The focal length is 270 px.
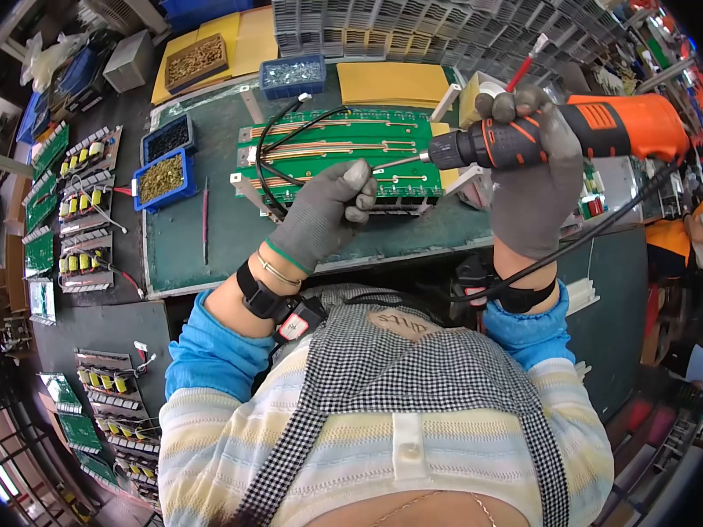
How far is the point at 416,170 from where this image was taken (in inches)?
14.11

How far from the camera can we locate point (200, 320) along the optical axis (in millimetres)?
274

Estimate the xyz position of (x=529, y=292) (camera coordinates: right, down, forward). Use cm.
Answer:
(18.0, 3.0, 22.9)

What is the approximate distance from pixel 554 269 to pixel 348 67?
22.69 inches

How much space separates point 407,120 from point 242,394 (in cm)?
42.8

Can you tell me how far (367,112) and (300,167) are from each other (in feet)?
0.432

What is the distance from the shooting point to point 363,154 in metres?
0.354

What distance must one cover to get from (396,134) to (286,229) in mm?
219

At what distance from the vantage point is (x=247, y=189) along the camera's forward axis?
0.298 m

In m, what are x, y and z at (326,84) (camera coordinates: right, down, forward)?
(-0.053, -0.423, 0.536)

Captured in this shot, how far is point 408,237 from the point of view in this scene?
1.723ft

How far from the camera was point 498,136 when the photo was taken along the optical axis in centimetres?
15.7

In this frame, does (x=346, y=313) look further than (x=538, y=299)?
Yes

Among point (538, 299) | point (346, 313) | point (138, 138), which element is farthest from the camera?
point (138, 138)

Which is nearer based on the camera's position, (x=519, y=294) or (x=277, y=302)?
(x=519, y=294)

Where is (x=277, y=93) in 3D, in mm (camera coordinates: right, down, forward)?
(-158, -373, 490)

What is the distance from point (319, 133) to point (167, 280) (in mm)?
438

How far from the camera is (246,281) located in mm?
283

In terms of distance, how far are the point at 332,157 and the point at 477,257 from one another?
0.229 m

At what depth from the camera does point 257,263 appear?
281 mm

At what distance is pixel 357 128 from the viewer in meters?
0.354

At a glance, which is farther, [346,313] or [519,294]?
[346,313]

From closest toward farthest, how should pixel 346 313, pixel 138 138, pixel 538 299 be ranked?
pixel 538 299 < pixel 346 313 < pixel 138 138
